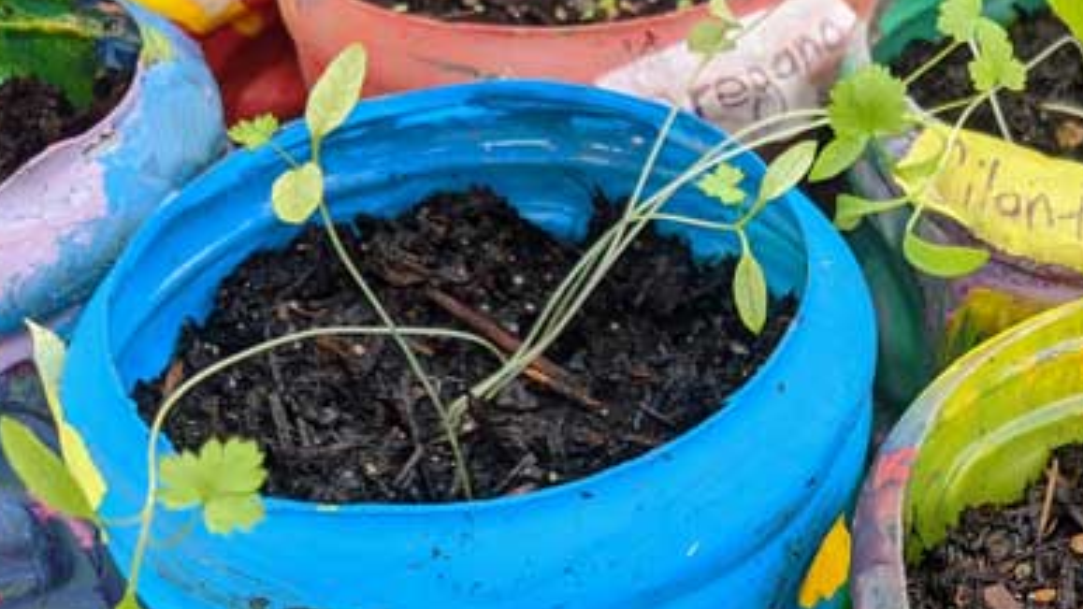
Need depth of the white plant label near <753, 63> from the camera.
It's 0.485m away.
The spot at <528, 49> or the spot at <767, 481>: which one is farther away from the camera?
Probably the spot at <528, 49>.
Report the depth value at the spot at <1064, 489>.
It's roughly 0.431m from the lens.
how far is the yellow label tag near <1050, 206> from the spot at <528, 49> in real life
It comes to 0.106m.
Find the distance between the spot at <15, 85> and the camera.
0.487m.
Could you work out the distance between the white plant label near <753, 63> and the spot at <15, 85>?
It comes to 0.145m.
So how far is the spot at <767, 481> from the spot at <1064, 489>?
It comes to 0.062m.
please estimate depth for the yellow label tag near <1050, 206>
Estimated at 0.449m.
